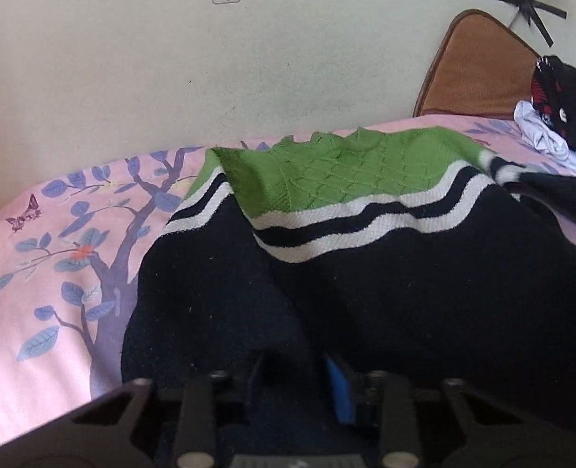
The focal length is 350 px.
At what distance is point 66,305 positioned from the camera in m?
0.23

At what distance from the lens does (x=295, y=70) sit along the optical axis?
1.449 feet

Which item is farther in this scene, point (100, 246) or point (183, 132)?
point (183, 132)

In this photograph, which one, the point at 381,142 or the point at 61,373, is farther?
the point at 381,142

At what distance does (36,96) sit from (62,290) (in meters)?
0.30

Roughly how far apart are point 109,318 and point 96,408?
16.6 centimetres

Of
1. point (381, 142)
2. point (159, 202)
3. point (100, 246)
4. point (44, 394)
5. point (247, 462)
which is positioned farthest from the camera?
point (381, 142)

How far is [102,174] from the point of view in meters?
0.43

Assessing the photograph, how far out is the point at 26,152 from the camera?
385mm

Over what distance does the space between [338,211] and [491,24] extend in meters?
0.47

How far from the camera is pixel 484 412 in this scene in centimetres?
6.9

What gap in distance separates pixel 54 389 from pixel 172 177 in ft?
0.96

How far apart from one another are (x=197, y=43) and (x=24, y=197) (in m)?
0.33

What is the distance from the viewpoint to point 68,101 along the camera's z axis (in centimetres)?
37.2

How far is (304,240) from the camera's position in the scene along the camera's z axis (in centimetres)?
25.7

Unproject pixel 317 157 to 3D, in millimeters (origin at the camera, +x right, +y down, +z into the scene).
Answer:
(33, -88, 389)

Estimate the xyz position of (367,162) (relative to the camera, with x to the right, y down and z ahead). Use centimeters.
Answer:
(8.7, -8.0, 37.0)

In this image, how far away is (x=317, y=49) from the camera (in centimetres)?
42.9

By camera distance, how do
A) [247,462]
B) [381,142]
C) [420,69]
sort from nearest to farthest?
[247,462] → [381,142] → [420,69]

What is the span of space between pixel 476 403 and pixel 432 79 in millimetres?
532

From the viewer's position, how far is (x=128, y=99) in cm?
40.1

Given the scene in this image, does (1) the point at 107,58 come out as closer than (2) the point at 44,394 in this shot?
No

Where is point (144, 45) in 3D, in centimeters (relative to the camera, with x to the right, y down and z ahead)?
(-18.1, -24.4, 36.8)
